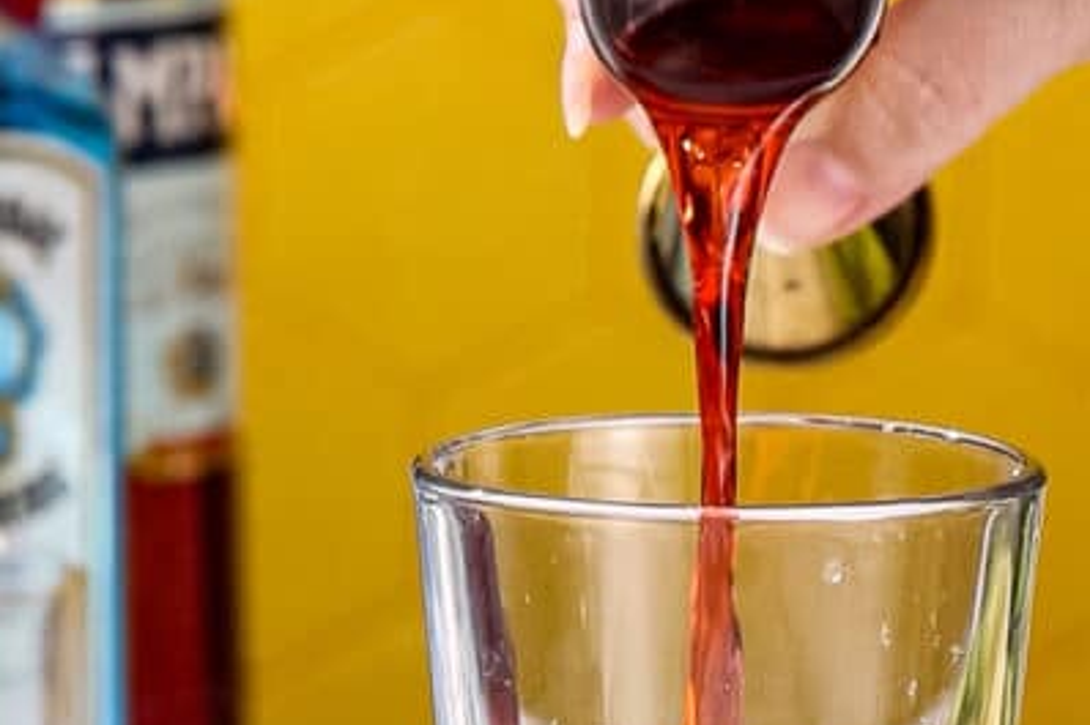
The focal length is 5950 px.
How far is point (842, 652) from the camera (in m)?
0.833
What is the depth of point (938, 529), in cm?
83.0
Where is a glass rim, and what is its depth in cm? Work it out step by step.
Position in the image: (749, 512)
Edges: (412, 469), (1044, 474)
Size in the image = sqrt((1044 - 412)**2 + (474 - 469)**2) = 632 px
Real size ~ 8.9 cm
Depth = focal length * real size / size in the image = 5950 * 8.9 / 632 = 83.8 cm
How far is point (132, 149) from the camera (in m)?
1.128
